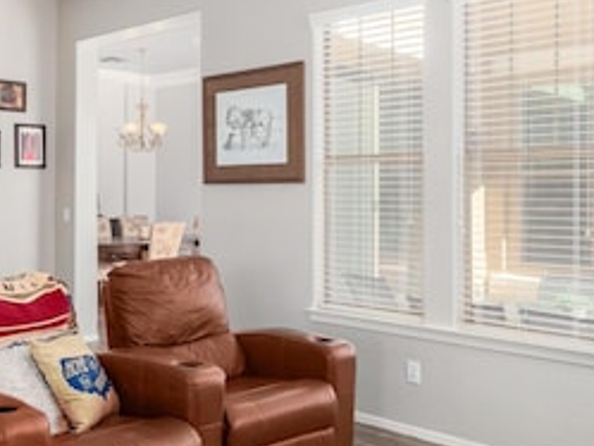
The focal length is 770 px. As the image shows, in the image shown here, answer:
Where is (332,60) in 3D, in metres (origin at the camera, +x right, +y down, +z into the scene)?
(0.18, -0.94, 4.48)

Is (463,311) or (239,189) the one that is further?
(239,189)

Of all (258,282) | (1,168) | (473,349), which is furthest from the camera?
(1,168)

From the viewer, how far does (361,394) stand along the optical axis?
14.4 feet

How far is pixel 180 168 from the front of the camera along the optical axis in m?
10.4

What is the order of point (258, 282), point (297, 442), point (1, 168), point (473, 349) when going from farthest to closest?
point (1, 168)
point (258, 282)
point (473, 349)
point (297, 442)

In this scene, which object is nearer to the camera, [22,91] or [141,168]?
[22,91]

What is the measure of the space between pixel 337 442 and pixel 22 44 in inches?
164

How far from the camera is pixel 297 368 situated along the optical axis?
11.8 ft

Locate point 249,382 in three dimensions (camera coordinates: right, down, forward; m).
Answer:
(-0.23, 0.73, 3.55)

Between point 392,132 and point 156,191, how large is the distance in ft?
22.3

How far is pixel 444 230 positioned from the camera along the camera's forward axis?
408 cm

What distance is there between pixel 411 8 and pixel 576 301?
5.39ft

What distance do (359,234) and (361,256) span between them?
120mm

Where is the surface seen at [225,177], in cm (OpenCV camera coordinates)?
(-48, -30, 496)

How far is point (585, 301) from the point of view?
3729mm

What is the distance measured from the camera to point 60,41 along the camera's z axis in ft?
20.3

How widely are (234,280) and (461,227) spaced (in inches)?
61.1

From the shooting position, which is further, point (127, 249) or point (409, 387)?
point (127, 249)

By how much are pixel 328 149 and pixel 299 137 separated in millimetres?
181

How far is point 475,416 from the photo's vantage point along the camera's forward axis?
13.1ft

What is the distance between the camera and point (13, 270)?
590 centimetres

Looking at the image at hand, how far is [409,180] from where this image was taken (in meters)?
4.23
